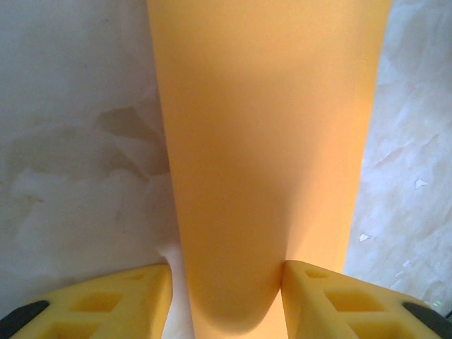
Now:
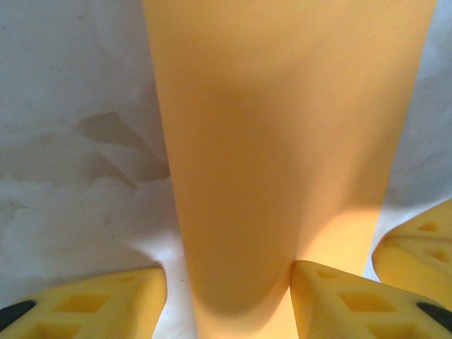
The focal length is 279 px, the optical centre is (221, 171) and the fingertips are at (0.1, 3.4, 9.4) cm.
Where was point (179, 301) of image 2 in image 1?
[183, 300]
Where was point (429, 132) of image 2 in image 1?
[389, 131]
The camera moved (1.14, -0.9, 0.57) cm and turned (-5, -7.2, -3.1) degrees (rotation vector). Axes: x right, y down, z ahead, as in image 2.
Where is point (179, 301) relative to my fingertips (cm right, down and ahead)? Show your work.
Same point in image 1: (183, 300)
Lens distortion: small
Without the rotation = (183, 300) rotated by (5, 7.2, 3.1) degrees = (213, 269)
Parallax in x = 213 - 179 = 34 px
Pixels from centre = 213 - 221 = -8 px
Depth = (focal length × move right - pixels from centre × move ahead) / parallax = (279 × 1.14 - (-8) × 0.57) / 34 = (318.06 - (-4.56)) / 34 = 322.62 / 34 = 9.5 cm
Right of the camera = (x - centre x) × depth / focal length = (179 - 221) × 9.5 / 279 = -1.4 cm
Down from the camera = (y - centre y) × depth / focal length = (301 - 171) × 9.5 / 279 = 4.4 cm
Offset = (right, down, depth) - fingertips = (-1.4, 4.4, 9.5) - (0.1, 3.4, 9.4) = (-1.5, 1.0, 0.1) cm
Would the fingertips close on that exact spot? yes
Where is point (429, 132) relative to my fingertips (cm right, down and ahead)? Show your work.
Same point in image 1: (389, 131)
Lens distortion: small
Without the rotation = (389, 131) rotated by (5, 7.2, 3.1) degrees = (447, 112)
Parallax in y = 112 - 132 = -20 px
Pixels from centre = 112 - 171 = -59 px
Depth = (focal length × move down - pixels from centre × move ahead) / parallax = (279 × (-0.9) - (-59) × 0.57) / (-20) = (-251.1 - (-33.63)) / (-20) = -217.47 / (-20) = 10.9 cm
Right of the camera ≈ 8.3 cm
Down from the camera ≈ -1.6 cm
Offset = (right, down, depth) - fingertips = (8.3, -1.6, 10.9) - (0.1, 3.4, 9.4) = (8.2, -5.0, 1.5) cm
Would the fingertips close on that exact spot? no
